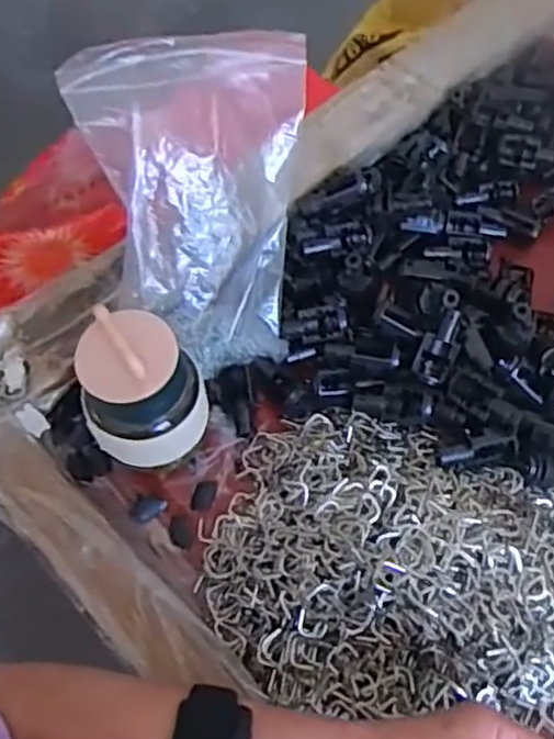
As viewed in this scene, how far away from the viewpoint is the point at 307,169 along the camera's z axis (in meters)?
0.589

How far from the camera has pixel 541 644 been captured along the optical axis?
41.4cm

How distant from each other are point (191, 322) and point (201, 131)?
0.137 metres

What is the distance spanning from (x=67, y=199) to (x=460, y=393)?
0.663 meters

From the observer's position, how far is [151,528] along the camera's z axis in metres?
0.479

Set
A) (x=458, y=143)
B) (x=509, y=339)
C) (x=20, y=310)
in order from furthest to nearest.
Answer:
1. (x=458, y=143)
2. (x=20, y=310)
3. (x=509, y=339)

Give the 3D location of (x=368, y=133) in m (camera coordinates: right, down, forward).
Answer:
(0.081, -0.209, 0.625)

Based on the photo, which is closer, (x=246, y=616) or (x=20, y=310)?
(x=246, y=616)

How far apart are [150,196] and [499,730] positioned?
0.366 metres

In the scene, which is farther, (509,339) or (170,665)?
(509,339)

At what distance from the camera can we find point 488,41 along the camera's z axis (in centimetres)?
66.3

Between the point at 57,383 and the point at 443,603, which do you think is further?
the point at 57,383

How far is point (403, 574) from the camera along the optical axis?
41.1cm

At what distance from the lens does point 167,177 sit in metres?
0.463

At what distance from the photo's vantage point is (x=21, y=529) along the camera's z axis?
0.473m

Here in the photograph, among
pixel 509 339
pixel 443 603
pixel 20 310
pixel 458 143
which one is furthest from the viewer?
pixel 458 143

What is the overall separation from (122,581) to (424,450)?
214 millimetres

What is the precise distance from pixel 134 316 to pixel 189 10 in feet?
5.858

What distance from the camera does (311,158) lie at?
23.22 inches

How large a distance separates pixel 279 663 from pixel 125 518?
14.1 cm

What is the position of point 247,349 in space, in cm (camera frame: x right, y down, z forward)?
(-2.2, -1.5, 52.9)

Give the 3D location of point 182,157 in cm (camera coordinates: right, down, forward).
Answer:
(-6.2, -13.8, 46.4)

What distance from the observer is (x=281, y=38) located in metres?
0.479
